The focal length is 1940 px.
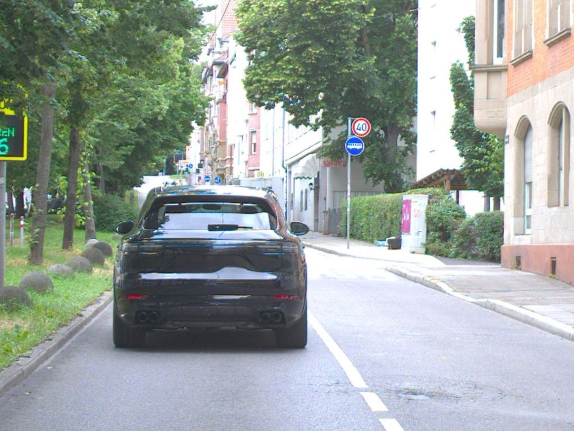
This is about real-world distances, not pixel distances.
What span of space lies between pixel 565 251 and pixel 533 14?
7034 mm

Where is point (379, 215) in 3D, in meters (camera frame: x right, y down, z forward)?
(3.51, 0.00, 73.46)

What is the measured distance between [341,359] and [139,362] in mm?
2011

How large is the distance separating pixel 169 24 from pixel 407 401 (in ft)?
81.3

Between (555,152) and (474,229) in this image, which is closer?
(555,152)

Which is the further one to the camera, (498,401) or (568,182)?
(568,182)

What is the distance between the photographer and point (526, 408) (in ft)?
47.8

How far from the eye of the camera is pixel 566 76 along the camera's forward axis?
127 ft

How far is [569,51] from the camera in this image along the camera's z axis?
3853 cm

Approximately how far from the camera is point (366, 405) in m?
14.6

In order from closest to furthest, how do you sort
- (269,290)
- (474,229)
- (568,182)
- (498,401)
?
(498,401) → (269,290) → (568,182) → (474,229)

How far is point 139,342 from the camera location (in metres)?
19.2

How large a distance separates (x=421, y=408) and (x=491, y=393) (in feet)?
5.14

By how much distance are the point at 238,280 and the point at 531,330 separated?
708cm

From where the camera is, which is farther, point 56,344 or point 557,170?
point 557,170

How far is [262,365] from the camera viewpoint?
17.8 m

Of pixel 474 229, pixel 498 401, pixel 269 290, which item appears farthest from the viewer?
pixel 474 229

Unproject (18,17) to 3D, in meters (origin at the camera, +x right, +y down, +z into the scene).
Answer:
(-3.08, -2.26, 22.31)

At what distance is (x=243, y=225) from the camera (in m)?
18.6

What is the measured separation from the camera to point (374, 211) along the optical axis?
75.3m

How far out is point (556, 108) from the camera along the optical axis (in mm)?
40001

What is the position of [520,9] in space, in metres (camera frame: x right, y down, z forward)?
(5.29, -4.64, 43.87)

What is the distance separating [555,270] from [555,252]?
0.45 metres
